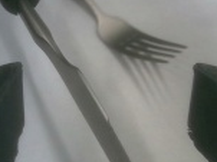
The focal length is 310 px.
Q: how far the table knife seen at (76, 85) from the spot at (59, 111)
(Unit: inches)
A: 0.8 inches
Q: Is the spot at (22, 39) less than 3.8 inches from the camera?
A: no
Q: Pick the nearer of the spot at (29, 139) and the spot at (107, 46).
A: the spot at (29, 139)
Q: How far is the table knife seen at (76, 85) from me, looking through this camera, in inches?
A: 7.4 inches
